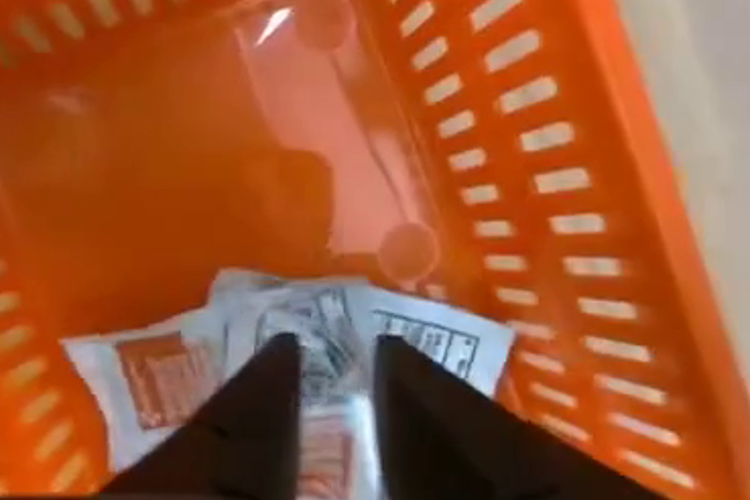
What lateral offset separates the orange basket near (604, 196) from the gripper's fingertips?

1.4 inches right

